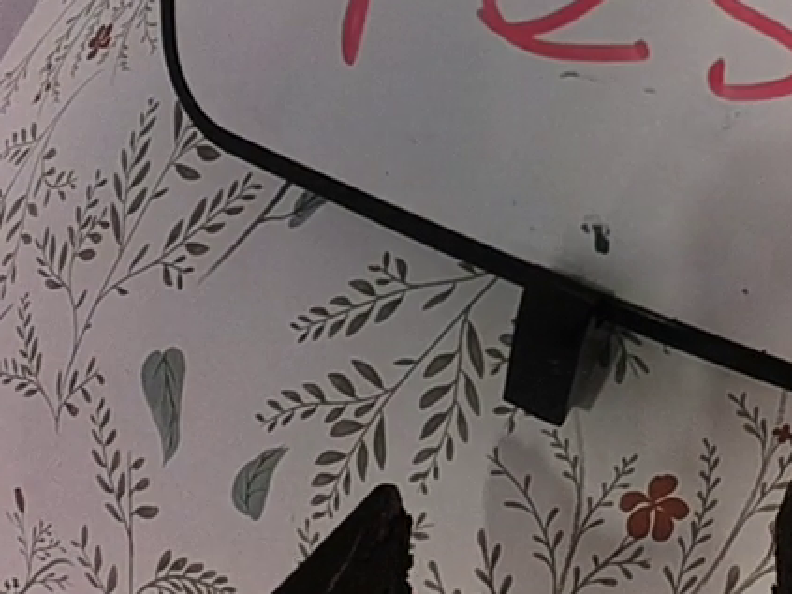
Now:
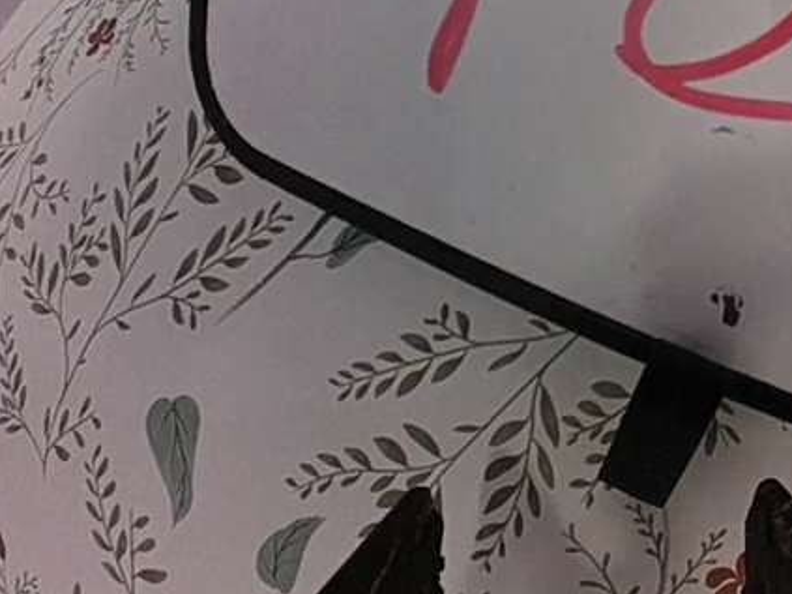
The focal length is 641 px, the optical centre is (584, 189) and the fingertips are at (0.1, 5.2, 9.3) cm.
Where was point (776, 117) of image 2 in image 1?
[611, 59]
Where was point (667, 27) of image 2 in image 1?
out of view
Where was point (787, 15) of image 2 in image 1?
out of view
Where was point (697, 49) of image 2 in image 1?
[541, 6]
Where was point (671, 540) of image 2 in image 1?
[585, 464]
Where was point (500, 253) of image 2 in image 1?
[412, 200]
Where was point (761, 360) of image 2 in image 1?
[635, 286]
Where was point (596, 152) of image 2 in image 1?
[473, 104]
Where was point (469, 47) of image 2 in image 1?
[369, 24]
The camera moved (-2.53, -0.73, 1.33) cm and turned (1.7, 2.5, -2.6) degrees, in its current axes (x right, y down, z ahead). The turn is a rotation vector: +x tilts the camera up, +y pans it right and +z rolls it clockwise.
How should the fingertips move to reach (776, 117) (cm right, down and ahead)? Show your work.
Same point in image 1: (611, 59)
Lens distortion: small
Without the rotation = (611, 59) rotated by (-1.7, -2.5, 2.6) degrees = (588, 80)
Parallax in x = 588 - 776 = -188 px
Pixels from centre = 588 - 584 = 4 px
Depth = (focal length × move right - pixels from centre × move ahead) / parallax = (641 × (-2.53) - 4 × 1.33) / (-188) = (-1621.73 - 5.32) / (-188) = -1627.05 / (-188) = 8.7 cm
Right of the camera = (x - centre x) × depth / focal length = (776 - 584) × 8.7 / 641 = 2.6 cm
Down from the camera = (y - centre y) × depth / focal length = (117 - 189) × 8.7 / 641 = -1.0 cm
From the fingertips = (right, down, depth) - fingertips = (2.6, -1.0, 8.7) - (0.1, 5.2, 9.3) = (2.5, -6.2, -0.6) cm
Would closing now pinch that exact spot? no
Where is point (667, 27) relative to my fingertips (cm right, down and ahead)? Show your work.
Same point in image 1: out of view, so can't triangulate
Depth by eye ≈ 8.6 cm
Right of the camera = (x - centre x) × depth / focal length = (667 - 584) × 8.6 / 641 = 1.1 cm
Down from the camera = (y - centre y) × depth / focal length = (27 - 189) × 8.6 / 641 = -2.2 cm
From the fingertips = (right, down, depth) - fingertips = (1.1, -2.2, 8.6) - (0.1, 5.2, 9.3) = (1.0, -7.4, -0.7) cm
Would closing now pinch that exact spot? no
